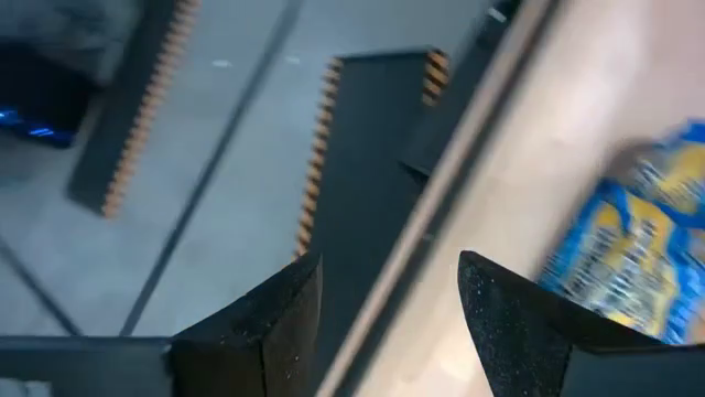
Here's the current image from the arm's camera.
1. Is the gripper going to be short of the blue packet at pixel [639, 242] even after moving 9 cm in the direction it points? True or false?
True.
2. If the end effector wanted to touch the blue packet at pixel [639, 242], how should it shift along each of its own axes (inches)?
right 7.6, down 2.3 and forward 5.2
